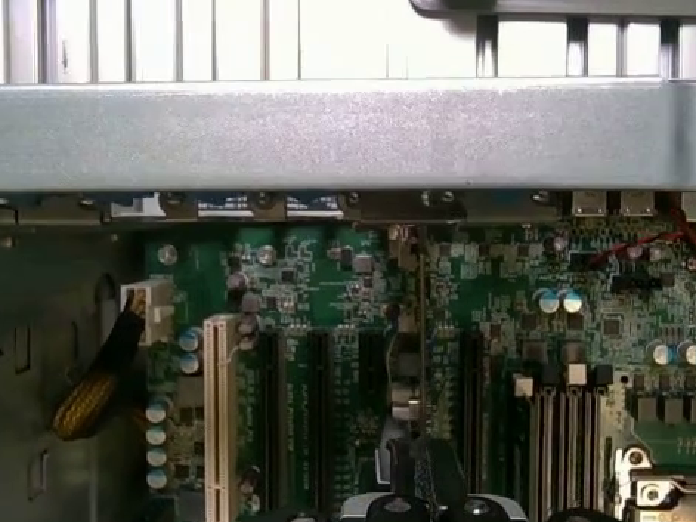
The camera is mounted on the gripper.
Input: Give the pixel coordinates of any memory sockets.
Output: (563, 435)
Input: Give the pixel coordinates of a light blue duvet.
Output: not found
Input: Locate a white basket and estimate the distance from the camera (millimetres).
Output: not in the image
